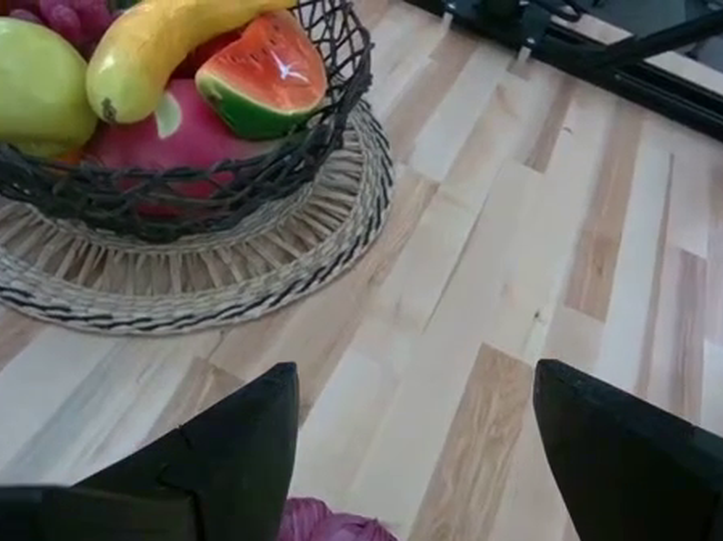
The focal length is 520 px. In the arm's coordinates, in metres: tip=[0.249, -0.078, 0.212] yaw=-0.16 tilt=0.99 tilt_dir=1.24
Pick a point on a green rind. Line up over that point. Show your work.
Green rind: pixel (258, 121)
Where the gripper would land: (304, 539)
Gap right in the image ≈ -0.051 m
Gap up in the image ≈ 0.229 m
Image right, in the arm's axes = (cos(yaw), sin(yaw)) = (cos(-0.16), sin(-0.16)) = (0.987, -0.159)
Image up, in the arm's axes = (-sin(yaw), cos(yaw)) = (0.159, 0.987)
Move = gap right * image right + gap up * image up = -0.051 * (0.987, -0.159) + 0.229 * (0.159, 0.987) = (-0.014, 0.234) m
Target = tip + move = (0.249, -0.078) + (-0.014, 0.234) = (0.235, 0.156) m
Distance to move = sqrt((-0.014)^2 + 0.234^2) = 0.234 m
Lined up before moving (within 0.02 m)? 0.234 >= 0.02, so no
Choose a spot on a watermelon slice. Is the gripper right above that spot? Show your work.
Watermelon slice: pixel (261, 81)
Where the gripper would land: (304, 539)
Gap right in the image ≈ -0.053 m
Gap up in the image ≈ 0.249 m
Image right, in the arm's axes = (cos(yaw), sin(yaw)) = (cos(-0.16), sin(-0.16)) = (0.987, -0.159)
Image up, in the arm's axes = (-sin(yaw), cos(yaw)) = (0.159, 0.987)
Move = gap right * image right + gap up * image up = -0.053 * (0.987, -0.159) + 0.249 * (0.159, 0.987) = (-0.013, 0.254) m
Target = tip + move = (0.249, -0.078) + (-0.013, 0.254) = (0.236, 0.176) m
Distance to move = sqrt((-0.013)^2 + 0.254^2) = 0.254 m
Lined up (within 0.02 m)? 0.254 >= 0.02, so no
